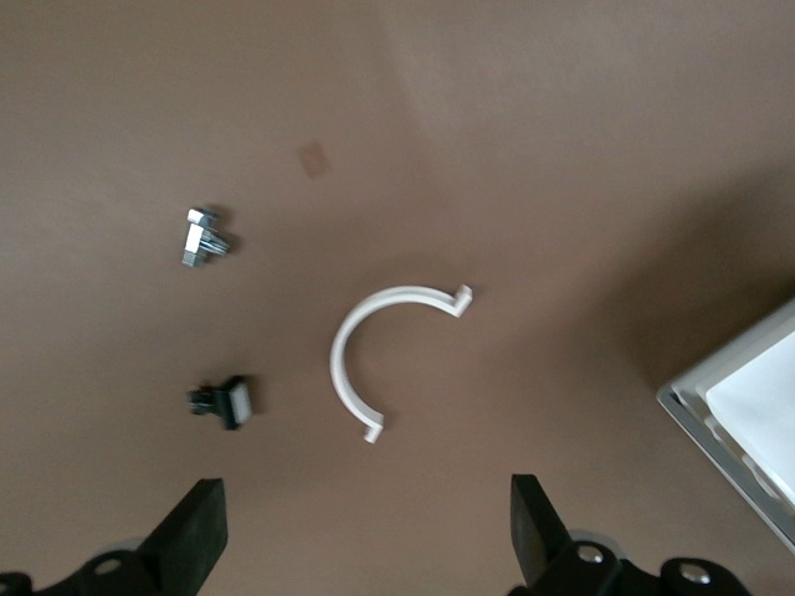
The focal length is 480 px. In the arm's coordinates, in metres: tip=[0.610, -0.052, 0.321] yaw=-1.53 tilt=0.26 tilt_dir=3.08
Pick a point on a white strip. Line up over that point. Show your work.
White strip: at (406, 294)
Spot straight below the gripper: (398, 253)
Error right in the picture ≈ 0.007 m
Error up in the picture ≈ -0.040 m
Picture right, in the arm's axes = (cos(yaw), sin(yaw)) = (cos(-1.53), sin(-1.53)) = (0.041, -0.999)
Picture up, in the arm's axes = (-sin(yaw), cos(yaw)) = (0.999, 0.041)
Move = error right * picture right + error up * picture up = 0.007 * (0.041, -0.999) + (-0.040) * (0.999, 0.041) = (-0.040, -0.009) m
Target = tip + move = (0.610, -0.052) + (-0.040, -0.009) = (0.570, -0.061) m
Length of the move = sqrt((-0.040)^2 + (-0.009)^2) = 0.041 m
Already lined up (within 0.02 m)? 0.041 >= 0.02, so no
